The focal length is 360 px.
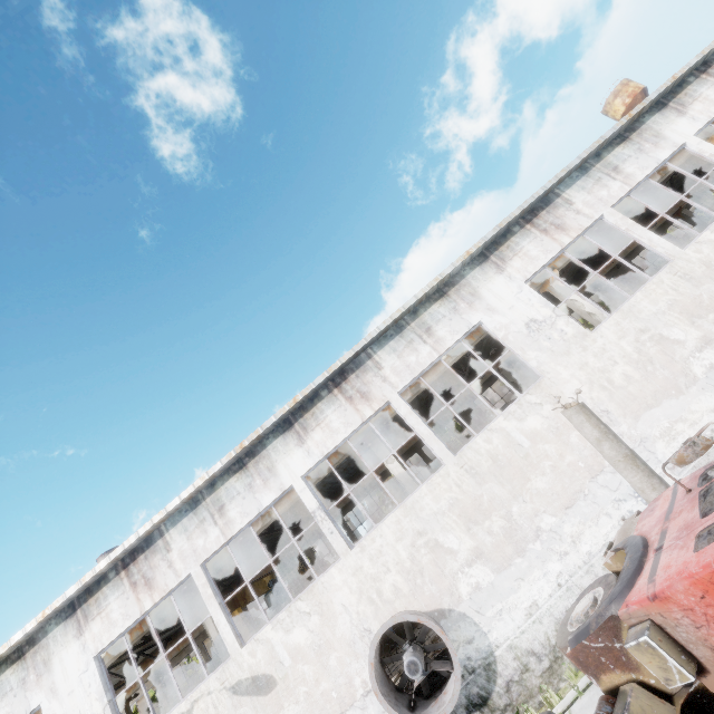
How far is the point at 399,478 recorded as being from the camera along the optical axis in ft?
44.4

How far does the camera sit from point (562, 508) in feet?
31.8

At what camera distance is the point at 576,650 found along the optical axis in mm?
4145

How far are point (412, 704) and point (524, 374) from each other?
31729 millimetres

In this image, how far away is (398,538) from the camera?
33.7 feet

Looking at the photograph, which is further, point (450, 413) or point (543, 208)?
point (450, 413)

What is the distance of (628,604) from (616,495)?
7026 millimetres

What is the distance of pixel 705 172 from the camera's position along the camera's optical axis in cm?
3139

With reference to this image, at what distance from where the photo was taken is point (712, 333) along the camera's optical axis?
10383mm

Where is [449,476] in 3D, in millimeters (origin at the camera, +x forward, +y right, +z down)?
(10531, 2715, 3538)

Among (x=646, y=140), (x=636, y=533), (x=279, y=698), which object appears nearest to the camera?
(x=636, y=533)

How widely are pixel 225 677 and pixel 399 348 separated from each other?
35.4 feet

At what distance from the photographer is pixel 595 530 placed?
30.8 feet

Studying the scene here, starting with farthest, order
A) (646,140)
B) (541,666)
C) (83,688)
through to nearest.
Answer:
1. (646,140)
2. (83,688)
3. (541,666)

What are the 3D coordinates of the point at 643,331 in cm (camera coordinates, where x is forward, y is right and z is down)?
(1077, 864, -76)

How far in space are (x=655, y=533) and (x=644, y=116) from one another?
623 inches

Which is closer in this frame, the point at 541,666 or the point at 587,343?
the point at 541,666

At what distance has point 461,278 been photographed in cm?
1259

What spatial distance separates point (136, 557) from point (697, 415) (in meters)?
17.3

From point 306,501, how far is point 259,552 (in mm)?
19814

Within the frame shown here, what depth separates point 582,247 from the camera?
15.1 meters

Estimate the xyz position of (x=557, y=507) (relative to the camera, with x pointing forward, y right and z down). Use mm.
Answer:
(9727, 5456, 4088)

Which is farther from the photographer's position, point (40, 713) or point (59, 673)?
point (40, 713)
